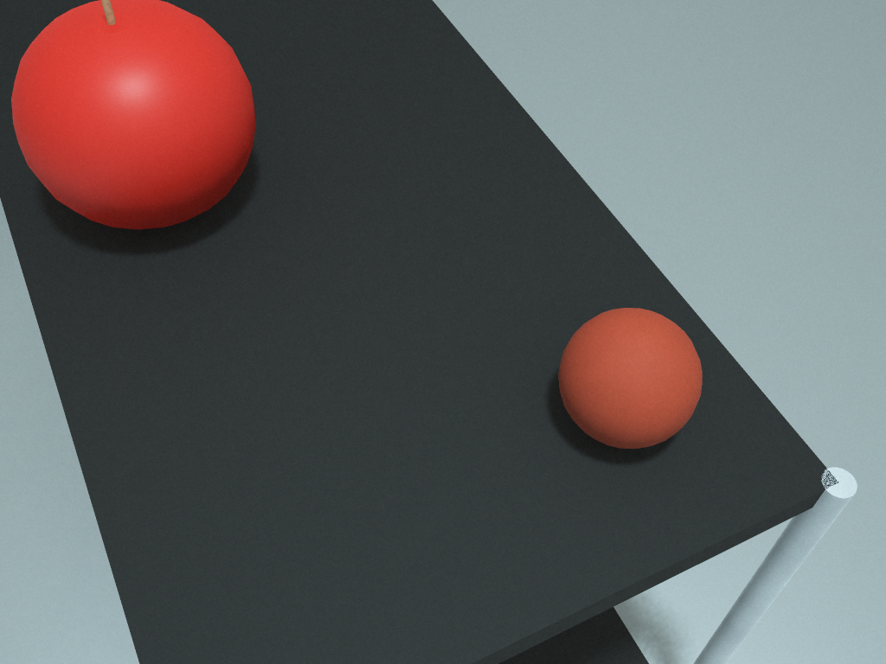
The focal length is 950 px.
What is the true 3D distance from the point at column 215, row 466 to the ball located at column 630, row 378? Answer in centimeters. Number only. 11.9
What's the as-the-crow-flies distance from the point at column 439, row 618 to the point at column 619, row 653? Answer in centimeters. Number only. 24.0
Quick one: depth of the ball located at column 630, row 378? Answer in centimeters. Number only. 24.9
